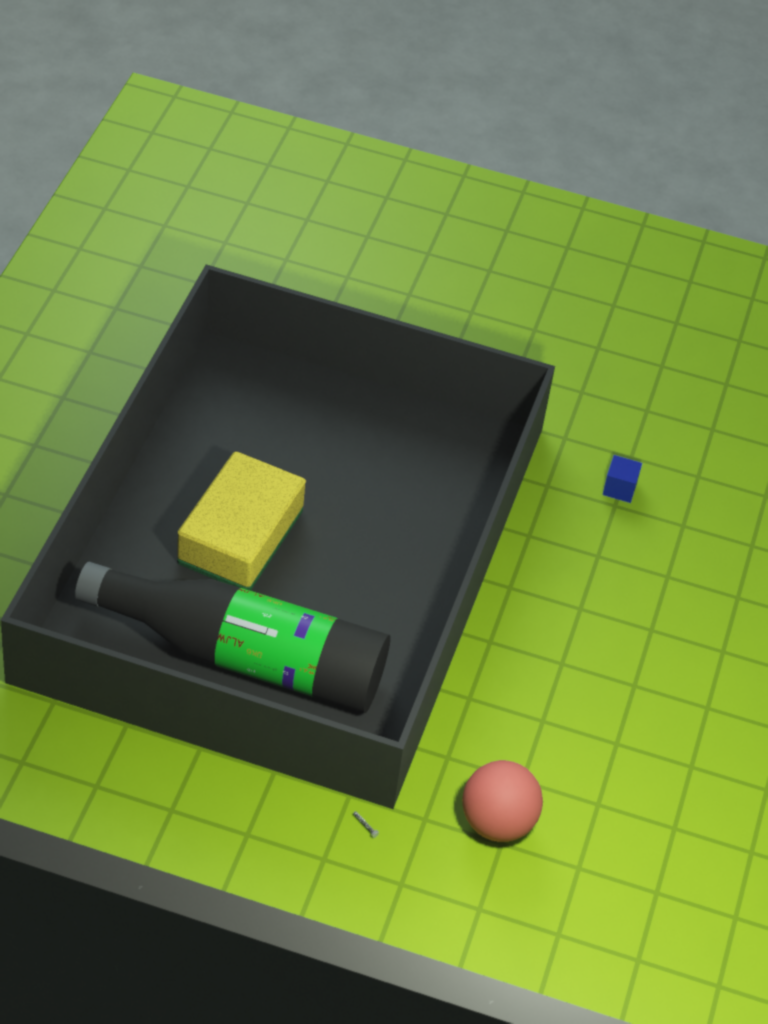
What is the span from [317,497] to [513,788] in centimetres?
33.8

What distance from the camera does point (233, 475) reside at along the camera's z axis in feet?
5.653

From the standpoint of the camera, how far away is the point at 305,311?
1.823 meters

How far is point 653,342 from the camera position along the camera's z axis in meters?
1.920

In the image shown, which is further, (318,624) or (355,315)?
(355,315)

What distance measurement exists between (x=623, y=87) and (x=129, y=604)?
7.065ft

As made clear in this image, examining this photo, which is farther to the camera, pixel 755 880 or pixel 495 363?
pixel 495 363

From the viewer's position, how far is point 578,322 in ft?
6.325

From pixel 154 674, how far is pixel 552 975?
0.344 m

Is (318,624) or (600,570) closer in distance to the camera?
(318,624)

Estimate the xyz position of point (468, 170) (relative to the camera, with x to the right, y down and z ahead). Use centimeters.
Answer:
(7.8, -31.5, 204.8)

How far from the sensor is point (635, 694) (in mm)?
1669

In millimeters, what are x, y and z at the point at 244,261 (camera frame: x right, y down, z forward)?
(-122, -219, 1942)

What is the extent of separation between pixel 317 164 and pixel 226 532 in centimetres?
48.8

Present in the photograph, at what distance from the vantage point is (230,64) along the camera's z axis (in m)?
3.522

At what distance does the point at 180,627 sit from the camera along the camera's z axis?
63.56 inches

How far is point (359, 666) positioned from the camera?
159.2cm

